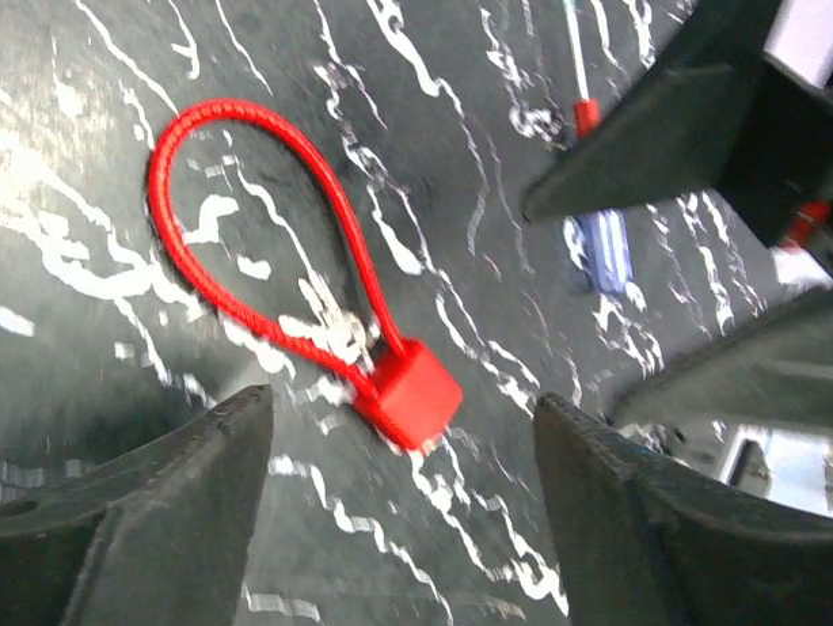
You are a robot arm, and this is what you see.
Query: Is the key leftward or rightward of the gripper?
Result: Left
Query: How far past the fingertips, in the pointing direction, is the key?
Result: 2.2 inches
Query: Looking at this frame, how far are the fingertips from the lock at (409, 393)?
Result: 2.6 inches
